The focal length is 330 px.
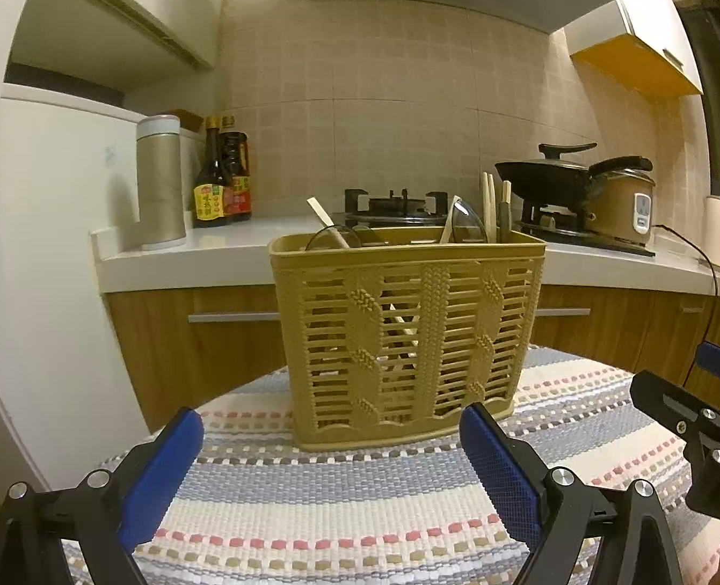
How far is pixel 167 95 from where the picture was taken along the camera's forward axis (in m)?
0.765

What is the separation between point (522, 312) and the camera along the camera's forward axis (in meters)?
0.213

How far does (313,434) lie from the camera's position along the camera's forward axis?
0.704ft

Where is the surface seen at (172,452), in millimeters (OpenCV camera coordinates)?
(-54, 46, 77)

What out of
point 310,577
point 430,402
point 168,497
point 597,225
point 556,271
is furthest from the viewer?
point 597,225

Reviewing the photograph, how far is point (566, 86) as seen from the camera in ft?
2.785

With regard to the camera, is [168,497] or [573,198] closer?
[168,497]

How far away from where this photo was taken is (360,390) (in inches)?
8.11

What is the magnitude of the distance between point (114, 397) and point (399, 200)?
636 millimetres

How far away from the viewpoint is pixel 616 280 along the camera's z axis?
0.427 metres

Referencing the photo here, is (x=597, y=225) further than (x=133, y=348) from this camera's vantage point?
Yes

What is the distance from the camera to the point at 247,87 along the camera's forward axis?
2.664ft

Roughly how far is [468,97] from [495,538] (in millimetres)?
1076

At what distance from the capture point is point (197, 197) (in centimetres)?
65.8

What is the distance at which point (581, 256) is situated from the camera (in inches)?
16.17

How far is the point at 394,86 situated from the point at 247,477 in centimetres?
100.8

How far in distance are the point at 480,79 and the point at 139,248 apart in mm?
1042

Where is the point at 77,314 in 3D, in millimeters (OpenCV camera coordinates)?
(-376, 20, 321)

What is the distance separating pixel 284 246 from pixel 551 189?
0.680 meters

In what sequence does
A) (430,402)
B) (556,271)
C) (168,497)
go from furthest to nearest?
1. (556,271)
2. (430,402)
3. (168,497)

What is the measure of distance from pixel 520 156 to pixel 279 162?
75.9 centimetres

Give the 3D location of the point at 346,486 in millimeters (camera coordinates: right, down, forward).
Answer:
(-7, 124, 186)

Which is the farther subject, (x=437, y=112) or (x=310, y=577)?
(x=437, y=112)
